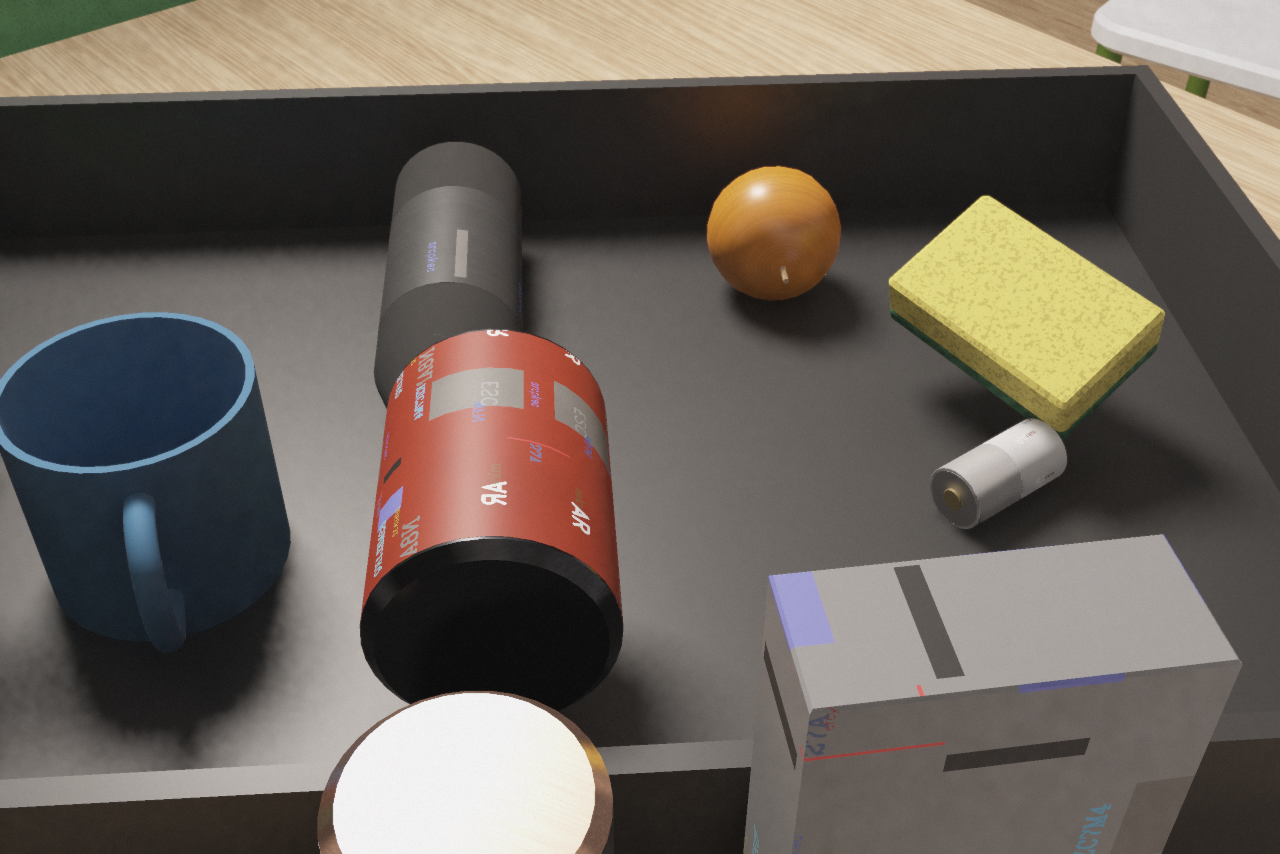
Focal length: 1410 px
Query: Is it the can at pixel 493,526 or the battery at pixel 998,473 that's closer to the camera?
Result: Should be the can.
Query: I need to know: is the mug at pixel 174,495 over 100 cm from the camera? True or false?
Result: false
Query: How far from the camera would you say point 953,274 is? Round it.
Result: Estimated at 58 cm.
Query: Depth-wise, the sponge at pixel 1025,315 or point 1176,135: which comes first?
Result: I'd say the sponge at pixel 1025,315.
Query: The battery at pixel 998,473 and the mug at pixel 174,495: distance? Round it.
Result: 30 cm or so.
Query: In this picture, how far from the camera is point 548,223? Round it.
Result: I'd say 72 cm.
